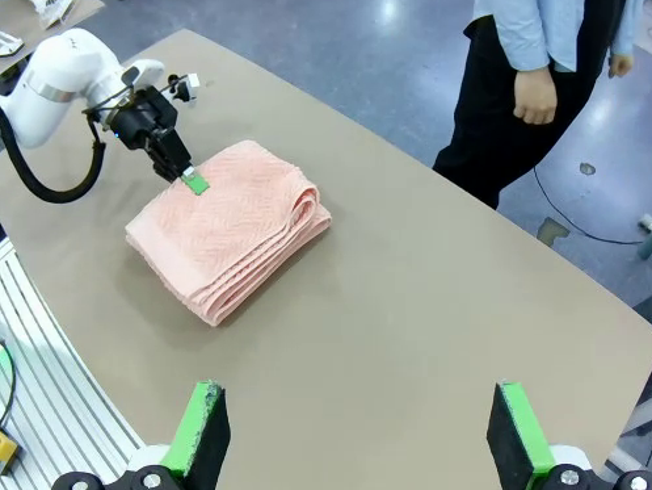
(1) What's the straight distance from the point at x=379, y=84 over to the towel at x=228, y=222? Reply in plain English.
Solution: 1782mm
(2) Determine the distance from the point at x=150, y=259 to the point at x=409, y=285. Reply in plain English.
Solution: It comes to 359mm.
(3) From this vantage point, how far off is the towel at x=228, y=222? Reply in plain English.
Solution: I'd say 649mm.
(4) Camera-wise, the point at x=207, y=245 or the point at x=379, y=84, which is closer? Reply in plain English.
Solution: Closer: the point at x=207, y=245
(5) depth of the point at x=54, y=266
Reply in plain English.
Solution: 698mm from the camera.
